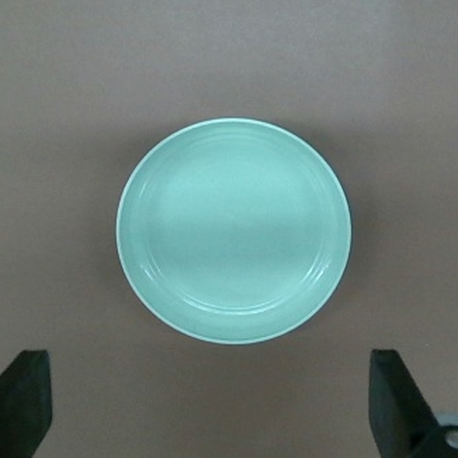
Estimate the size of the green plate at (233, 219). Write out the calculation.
True size ~ 19.9 cm
Edges: (117, 231), (350, 231)
Size in pixels = 350 - 117 = 233 px
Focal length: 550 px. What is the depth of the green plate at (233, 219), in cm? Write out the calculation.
Depth = focal length * true size / size in pixels = 550 * 19.9 / 233 = 47.0 cm
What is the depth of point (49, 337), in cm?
50.6
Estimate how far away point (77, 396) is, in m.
0.52
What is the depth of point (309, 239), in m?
0.48
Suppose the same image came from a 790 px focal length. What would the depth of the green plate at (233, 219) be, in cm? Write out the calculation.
Depth = focal length * true size / size in pixels = 790 * 19.9 / 233 = 67.5 cm
